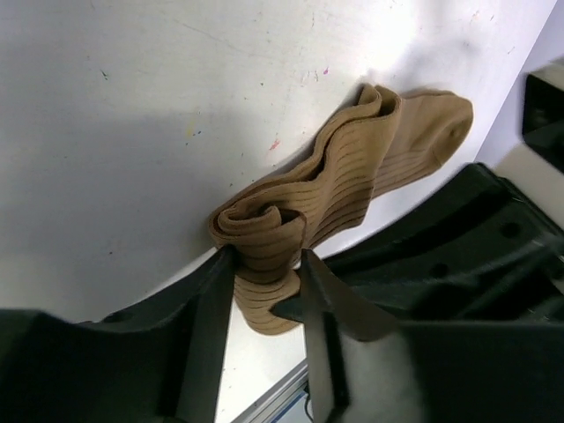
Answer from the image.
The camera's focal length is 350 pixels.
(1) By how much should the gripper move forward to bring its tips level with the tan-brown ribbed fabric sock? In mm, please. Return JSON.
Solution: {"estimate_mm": 71}
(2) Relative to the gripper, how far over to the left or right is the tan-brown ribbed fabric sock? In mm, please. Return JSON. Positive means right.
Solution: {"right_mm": 49}
